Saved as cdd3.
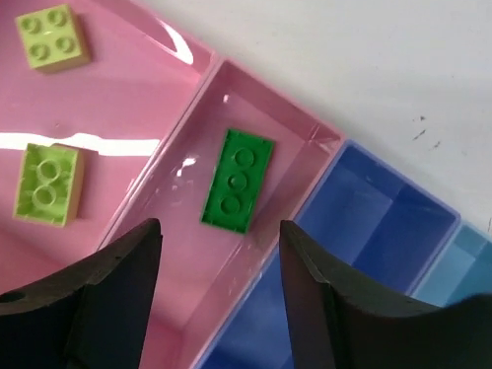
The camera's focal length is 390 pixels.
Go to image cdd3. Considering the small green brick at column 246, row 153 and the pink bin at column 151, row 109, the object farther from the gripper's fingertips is the pink bin.
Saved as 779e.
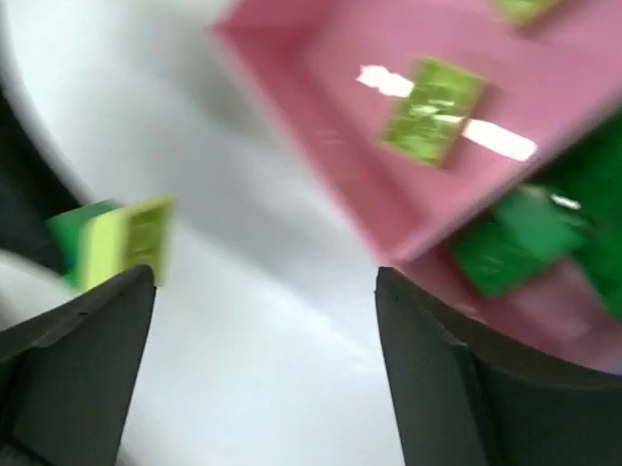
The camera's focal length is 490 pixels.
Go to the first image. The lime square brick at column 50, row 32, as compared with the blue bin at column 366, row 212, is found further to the left in the image.
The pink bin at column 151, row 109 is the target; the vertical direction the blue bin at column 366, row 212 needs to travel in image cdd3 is up.
